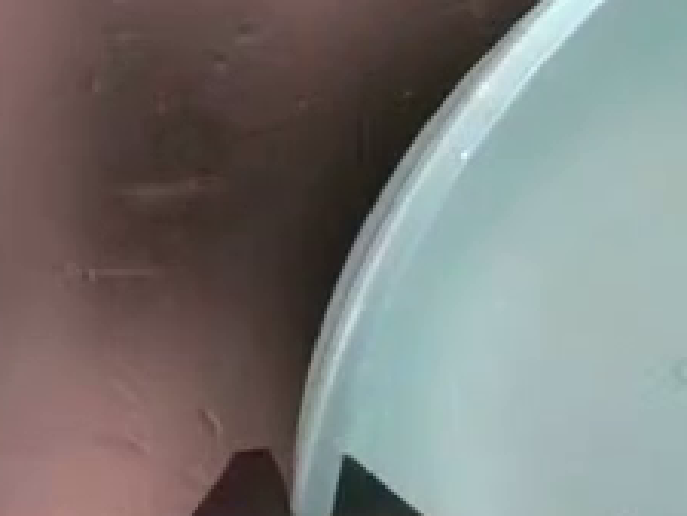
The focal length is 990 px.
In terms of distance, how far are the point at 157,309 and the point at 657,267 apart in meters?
0.073

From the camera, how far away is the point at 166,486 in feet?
0.527

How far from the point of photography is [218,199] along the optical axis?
153 millimetres

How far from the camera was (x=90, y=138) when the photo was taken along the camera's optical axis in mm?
148

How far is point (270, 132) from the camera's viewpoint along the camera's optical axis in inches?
6.01

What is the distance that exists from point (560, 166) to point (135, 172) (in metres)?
0.065

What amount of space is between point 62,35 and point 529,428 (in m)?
0.087

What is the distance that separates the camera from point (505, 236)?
0.120 metres

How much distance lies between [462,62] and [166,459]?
78 mm

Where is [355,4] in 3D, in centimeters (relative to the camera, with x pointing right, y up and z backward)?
(0.1, 3.7, -15.1)

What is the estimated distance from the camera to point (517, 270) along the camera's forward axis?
122mm

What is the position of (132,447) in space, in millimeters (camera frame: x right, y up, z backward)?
(-35, -31, -159)

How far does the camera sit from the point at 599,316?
0.129 metres

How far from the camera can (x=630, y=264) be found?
0.128 meters

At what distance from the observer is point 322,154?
0.507ft

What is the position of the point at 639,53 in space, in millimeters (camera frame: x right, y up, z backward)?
(31, 22, -115)

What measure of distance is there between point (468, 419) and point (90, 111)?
0.072 meters

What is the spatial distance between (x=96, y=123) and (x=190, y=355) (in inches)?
1.55
